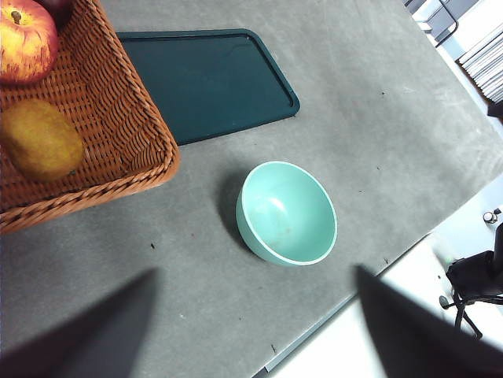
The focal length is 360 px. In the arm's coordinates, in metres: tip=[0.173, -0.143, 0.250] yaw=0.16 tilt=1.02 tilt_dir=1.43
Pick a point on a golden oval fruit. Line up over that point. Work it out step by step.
Golden oval fruit: pixel (39, 142)
Where the gripper would land: (139, 368)
Offset right in the picture ≈ -0.115 m
Offset up in the picture ≈ 0.146 m
Picture right, in the arm's axes = (cos(yaw), sin(yaw)) = (cos(0.16), sin(0.16)) = (0.987, 0.159)
Picture up, in the arm's axes = (-sin(yaw), cos(yaw)) = (-0.159, 0.987)
Move = offset right * picture right + offset up * picture up = -0.115 * (0.987, 0.159) + 0.146 * (-0.159, 0.987) = (-0.137, 0.126) m
Goal = tip + move = (0.173, -0.143) + (-0.137, 0.126) = (0.036, -0.017) m
Length of the move = sqrt((-0.137)^2 + 0.126^2) = 0.186 m
Already lined up (within 0.02 m)? 0.186 >= 0.02, so no
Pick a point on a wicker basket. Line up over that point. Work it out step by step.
Wicker basket: pixel (117, 125)
Where the gripper would land: (139, 368)
Offset right in the picture ≈ -0.066 m
Offset up in the picture ≈ 0.210 m
Picture right, in the arm's axes = (cos(yaw), sin(yaw)) = (cos(0.16), sin(0.16)) = (0.987, 0.159)
Picture up, in the arm's axes = (-sin(yaw), cos(yaw)) = (-0.159, 0.987)
Move = offset right * picture right + offset up * picture up = -0.066 * (0.987, 0.159) + 0.210 * (-0.159, 0.987) = (-0.099, 0.197) m
Goal = tip + move = (0.173, -0.143) + (-0.099, 0.197) = (0.074, 0.054) m
Length of the move = sqrt((-0.099)^2 + 0.197^2) = 0.220 m
Already lined up (within 0.02 m)? 0.220 >= 0.02, so no
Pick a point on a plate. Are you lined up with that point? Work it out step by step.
Plate: pixel (207, 79)
Where the gripper would land: (139, 368)
Offset right in the picture ≈ 0.024 m
Offset up in the picture ≈ 0.348 m
Picture right, in the arm's axes = (cos(yaw), sin(yaw)) = (cos(0.16), sin(0.16)) = (0.987, 0.159)
Picture up, in the arm's axes = (-sin(yaw), cos(yaw)) = (-0.159, 0.987)
Move = offset right * picture right + offset up * picture up = 0.024 * (0.987, 0.159) + 0.348 * (-0.159, 0.987) = (-0.032, 0.347) m
Goal = tip + move = (0.173, -0.143) + (-0.032, 0.347) = (0.141, 0.204) m
Length of the move = sqrt((-0.032)^2 + 0.347^2) = 0.348 m
Lined up (within 0.02 m)? 0.348 >= 0.02, so no
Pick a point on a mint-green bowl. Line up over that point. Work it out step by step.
Mint-green bowl: pixel (287, 213)
Where the gripper would land: (139, 368)
Offset right in the picture ≈ 0.148 m
Offset up in the picture ≈ 0.181 m
Picture right, in the arm's axes = (cos(yaw), sin(yaw)) = (cos(0.16), sin(0.16)) = (0.987, 0.159)
Picture up, in the arm's axes = (-sin(yaw), cos(yaw)) = (-0.159, 0.987)
Move = offset right * picture right + offset up * picture up = 0.148 * (0.987, 0.159) + 0.181 * (-0.159, 0.987) = (0.117, 0.202) m
Goal = tip + move = (0.173, -0.143) + (0.117, 0.202) = (0.290, 0.059) m
Length of the move = sqrt(0.117^2 + 0.202^2) = 0.233 m
Already lined up (within 0.02 m)? 0.233 >= 0.02, so no
